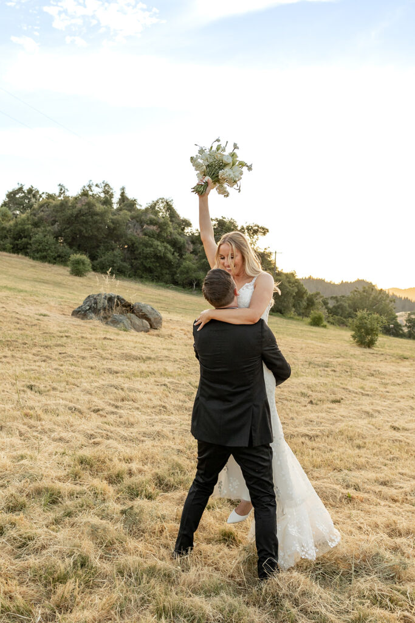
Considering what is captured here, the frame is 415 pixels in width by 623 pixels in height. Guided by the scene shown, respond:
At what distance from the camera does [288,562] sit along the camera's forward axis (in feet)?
8.80

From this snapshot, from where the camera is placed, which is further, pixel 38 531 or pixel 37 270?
pixel 37 270

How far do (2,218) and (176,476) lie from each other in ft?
131

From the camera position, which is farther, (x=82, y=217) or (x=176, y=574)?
(x=82, y=217)

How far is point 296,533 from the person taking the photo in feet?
8.93

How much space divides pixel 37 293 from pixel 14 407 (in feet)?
37.2

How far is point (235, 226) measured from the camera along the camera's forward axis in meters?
46.2

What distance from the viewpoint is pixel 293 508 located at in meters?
2.77

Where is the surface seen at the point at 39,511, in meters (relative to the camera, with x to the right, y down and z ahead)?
(-1.28, 1.52, 3.29)

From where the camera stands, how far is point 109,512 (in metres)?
3.36

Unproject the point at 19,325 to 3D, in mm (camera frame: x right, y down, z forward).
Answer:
(-4499, 327, 10320)

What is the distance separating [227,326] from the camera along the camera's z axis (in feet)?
8.13

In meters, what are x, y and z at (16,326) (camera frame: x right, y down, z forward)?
(-4.50, 0.35, 10.15)

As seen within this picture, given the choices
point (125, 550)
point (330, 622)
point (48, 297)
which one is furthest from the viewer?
point (48, 297)

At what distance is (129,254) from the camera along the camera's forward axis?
40750mm

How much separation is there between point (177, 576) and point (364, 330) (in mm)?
17300

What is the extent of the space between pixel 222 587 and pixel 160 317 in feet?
37.9

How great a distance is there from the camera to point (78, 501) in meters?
3.49

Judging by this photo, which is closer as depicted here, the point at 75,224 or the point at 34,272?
the point at 34,272

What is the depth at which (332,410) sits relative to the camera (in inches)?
290

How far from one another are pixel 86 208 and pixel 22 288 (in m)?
22.9

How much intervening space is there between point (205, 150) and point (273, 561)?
9.32 feet

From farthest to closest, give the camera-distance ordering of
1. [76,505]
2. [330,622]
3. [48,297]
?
[48,297] → [76,505] → [330,622]
